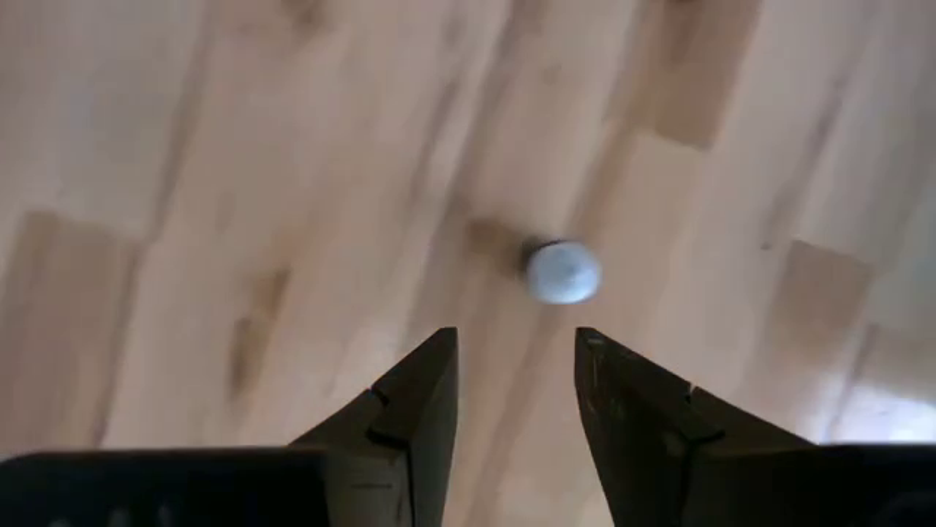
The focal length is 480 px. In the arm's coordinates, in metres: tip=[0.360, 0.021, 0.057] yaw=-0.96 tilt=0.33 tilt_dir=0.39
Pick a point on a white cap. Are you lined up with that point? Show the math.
White cap: pixel (563, 268)
Where the gripper would land: (488, 307)
Offset right in the image ~ 0.019 m
Offset up in the image ~ 0.016 m
Image right, in the arm's axes = (cos(yaw), sin(yaw)) = (cos(-0.96), sin(-0.96)) = (0.574, -0.819)
Image up, in the arm's axes = (-sin(yaw), cos(yaw)) = (0.819, 0.574)
Move = offset right * image right + offset up * image up = 0.019 * (0.574, -0.819) + 0.016 * (0.819, 0.574) = (0.024, -0.006) m
Target = tip + move = (0.360, 0.021) + (0.024, -0.006) = (0.384, 0.015) m
Distance to move = sqrt(0.024**2 + (-0.006)**2) = 0.025 m
Lined up (within 0.02 m)? 0.025 >= 0.02, so no
